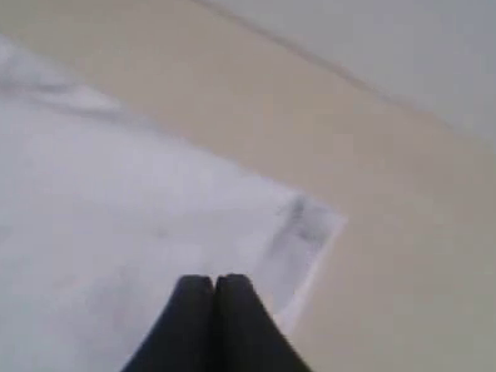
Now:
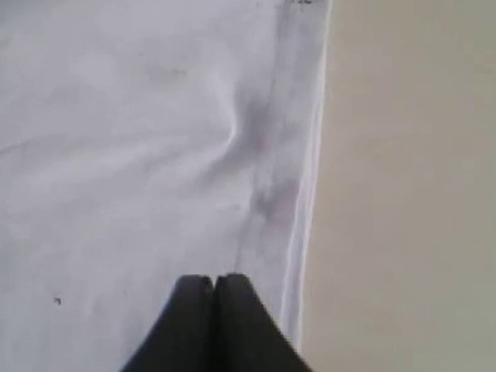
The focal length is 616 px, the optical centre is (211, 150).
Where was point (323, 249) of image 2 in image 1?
out of view
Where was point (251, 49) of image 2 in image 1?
hidden
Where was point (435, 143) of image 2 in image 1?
out of view
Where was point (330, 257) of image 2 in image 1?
out of view
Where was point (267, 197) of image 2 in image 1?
out of view
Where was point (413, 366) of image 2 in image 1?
out of view
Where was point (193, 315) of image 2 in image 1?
on the gripper
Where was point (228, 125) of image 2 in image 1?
out of view
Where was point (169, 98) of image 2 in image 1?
out of view
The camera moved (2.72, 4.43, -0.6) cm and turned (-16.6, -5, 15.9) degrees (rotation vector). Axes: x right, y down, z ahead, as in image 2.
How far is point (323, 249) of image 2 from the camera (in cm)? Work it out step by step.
In image 1: out of view, so can't triangulate
Estimated depth ≈ 25.8 cm
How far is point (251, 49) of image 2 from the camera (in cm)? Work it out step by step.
In image 1: hidden, so can't triangulate
Estimated depth ≈ 27.4 cm
